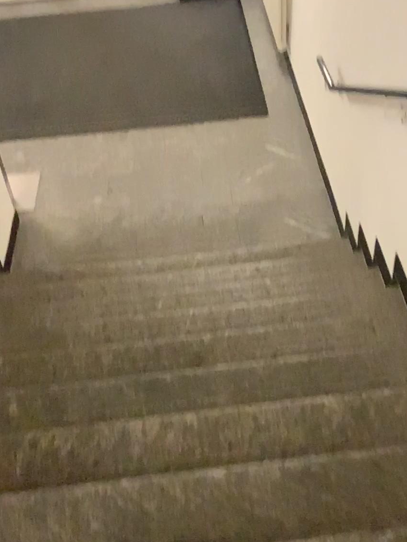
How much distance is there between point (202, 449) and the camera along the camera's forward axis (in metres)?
1.99

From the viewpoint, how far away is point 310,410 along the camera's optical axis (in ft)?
7.08

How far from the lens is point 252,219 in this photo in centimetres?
447

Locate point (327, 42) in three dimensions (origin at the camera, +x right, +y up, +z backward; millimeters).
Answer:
(661, 1206, -4054)

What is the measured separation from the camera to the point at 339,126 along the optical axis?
3.98 meters

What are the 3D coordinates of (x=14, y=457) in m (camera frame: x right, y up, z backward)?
(-0.52, -0.51, -2.11)

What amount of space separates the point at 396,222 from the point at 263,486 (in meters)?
1.68

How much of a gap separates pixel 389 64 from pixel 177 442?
1.78 m

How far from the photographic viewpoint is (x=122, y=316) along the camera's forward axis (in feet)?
10.7

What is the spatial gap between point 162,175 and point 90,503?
11.2 ft

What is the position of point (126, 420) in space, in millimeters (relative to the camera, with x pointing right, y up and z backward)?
(-225, -439, -2229)

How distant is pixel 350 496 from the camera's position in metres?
1.72

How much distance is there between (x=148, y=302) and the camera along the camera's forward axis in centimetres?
342

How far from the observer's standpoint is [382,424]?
2056 mm

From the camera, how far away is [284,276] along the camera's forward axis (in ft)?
11.7
